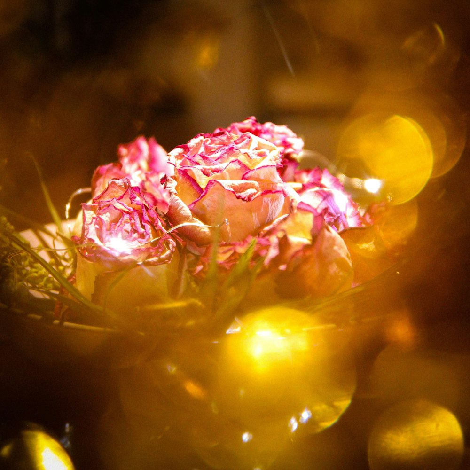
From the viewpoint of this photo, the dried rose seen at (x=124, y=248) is 20 centimetres away.
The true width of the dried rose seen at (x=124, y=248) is 3 centimetres.
